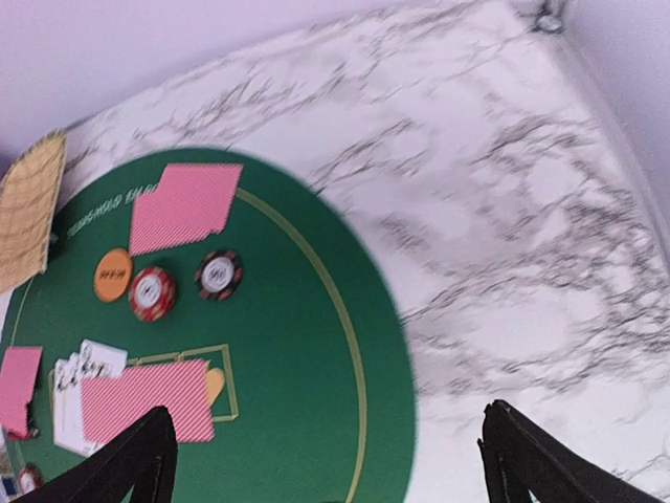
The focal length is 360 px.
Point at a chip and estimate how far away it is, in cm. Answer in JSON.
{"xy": [220, 271], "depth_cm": 27.8}
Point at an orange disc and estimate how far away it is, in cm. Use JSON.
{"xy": [115, 267], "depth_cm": 30.3}
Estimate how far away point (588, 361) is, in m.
0.203
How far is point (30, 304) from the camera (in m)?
0.324
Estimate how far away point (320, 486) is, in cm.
21.3
